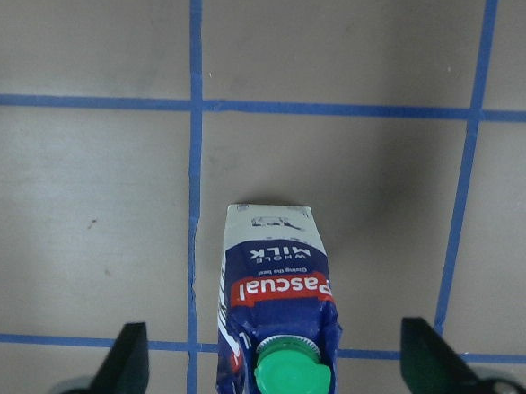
How far to the left or right of where the gripper is pointing is the carton @ (276, 292), in mm? -> Right by 6mm
Question for the scene: gripper goes 80mm ahead in its facing direction — is the carton @ (276, 292) still beyond it? -> No
